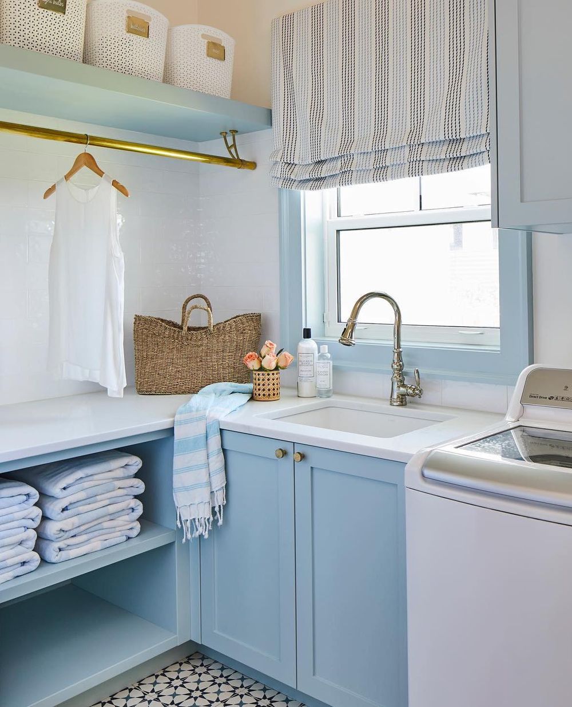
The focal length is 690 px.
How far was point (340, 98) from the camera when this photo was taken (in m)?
2.45

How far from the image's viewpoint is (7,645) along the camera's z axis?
230cm

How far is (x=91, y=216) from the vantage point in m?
2.25

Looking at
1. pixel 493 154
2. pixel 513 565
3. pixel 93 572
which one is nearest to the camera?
pixel 513 565

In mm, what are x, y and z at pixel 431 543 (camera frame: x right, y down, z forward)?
(316, 414, 1507)

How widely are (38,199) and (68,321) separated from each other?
1.78 feet

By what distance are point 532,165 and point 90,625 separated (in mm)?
2042

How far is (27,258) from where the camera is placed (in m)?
2.47

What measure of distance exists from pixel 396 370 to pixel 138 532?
3.28 feet

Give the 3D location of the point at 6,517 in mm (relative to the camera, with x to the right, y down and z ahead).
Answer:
(-767, 448, 1895)

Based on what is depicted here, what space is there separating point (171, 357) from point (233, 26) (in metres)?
1.43

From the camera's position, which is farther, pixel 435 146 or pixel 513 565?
pixel 435 146

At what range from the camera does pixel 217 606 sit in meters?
2.29

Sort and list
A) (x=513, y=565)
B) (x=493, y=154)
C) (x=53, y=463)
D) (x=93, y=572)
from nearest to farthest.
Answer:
1. (x=513, y=565)
2. (x=493, y=154)
3. (x=53, y=463)
4. (x=93, y=572)

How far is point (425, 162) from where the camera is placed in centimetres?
224

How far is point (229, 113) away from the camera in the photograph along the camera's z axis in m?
2.51

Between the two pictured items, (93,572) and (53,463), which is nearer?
(53,463)

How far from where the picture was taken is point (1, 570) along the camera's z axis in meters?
1.89

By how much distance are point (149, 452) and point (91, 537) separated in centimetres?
37

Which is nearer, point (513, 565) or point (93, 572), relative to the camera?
point (513, 565)

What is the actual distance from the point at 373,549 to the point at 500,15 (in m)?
1.39

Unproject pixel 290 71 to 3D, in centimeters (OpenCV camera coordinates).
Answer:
(2, -106, 260)

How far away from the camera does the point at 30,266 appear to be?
2482 millimetres
